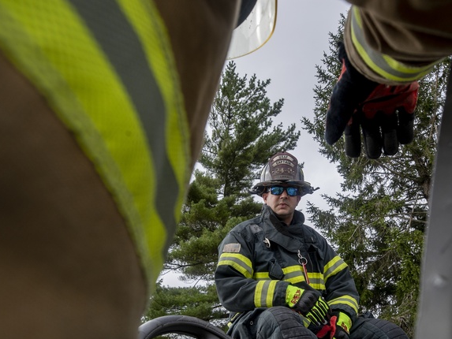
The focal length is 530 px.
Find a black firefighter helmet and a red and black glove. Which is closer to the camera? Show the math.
Black firefighter helmet: pixel (282, 174), depth ≈ 248.8 cm
Red and black glove: pixel (369, 113), depth ≈ 95.3 cm
Compare the depths: 95.3 < 248.8
Closer to the camera: red and black glove
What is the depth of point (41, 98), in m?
0.489
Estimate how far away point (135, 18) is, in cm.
52.1
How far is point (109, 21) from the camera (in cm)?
51.2
